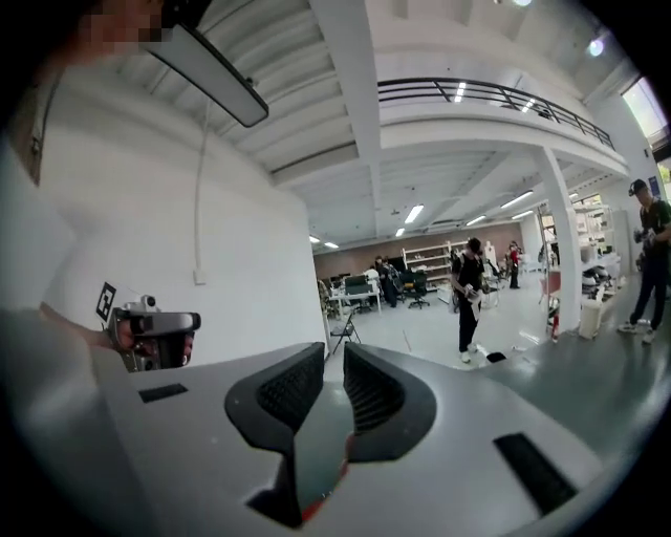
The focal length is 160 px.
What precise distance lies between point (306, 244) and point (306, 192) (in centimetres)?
90.0

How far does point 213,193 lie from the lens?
99.6 cm

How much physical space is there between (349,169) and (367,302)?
441.8 cm

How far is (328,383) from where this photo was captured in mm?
1532

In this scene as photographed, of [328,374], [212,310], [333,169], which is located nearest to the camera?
[212,310]

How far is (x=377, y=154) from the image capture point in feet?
4.724

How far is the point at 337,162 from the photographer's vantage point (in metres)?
1.599

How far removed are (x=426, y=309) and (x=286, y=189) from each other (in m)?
4.701

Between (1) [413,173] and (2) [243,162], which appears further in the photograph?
(1) [413,173]

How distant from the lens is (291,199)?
2306 millimetres

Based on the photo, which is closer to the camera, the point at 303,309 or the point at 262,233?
the point at 262,233

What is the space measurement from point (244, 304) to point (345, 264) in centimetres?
406.5

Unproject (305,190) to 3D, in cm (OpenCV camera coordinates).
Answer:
(-50.3, -125.5, 246.1)

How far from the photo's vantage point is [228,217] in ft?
3.711

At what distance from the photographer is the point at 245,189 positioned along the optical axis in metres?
1.358

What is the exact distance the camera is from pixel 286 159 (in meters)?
1.639

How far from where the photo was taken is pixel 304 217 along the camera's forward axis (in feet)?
8.781

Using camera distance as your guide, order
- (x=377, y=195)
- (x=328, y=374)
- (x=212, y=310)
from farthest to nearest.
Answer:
(x=377, y=195) > (x=328, y=374) > (x=212, y=310)

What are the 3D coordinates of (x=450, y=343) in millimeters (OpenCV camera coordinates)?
(1996, 1358, 2241)

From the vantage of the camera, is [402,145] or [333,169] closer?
[402,145]

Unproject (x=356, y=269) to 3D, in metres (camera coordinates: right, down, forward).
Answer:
(0.682, 0.106, 5.056)

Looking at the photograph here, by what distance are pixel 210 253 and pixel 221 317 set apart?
0.463 metres

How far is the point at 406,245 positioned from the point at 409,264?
67.4 cm
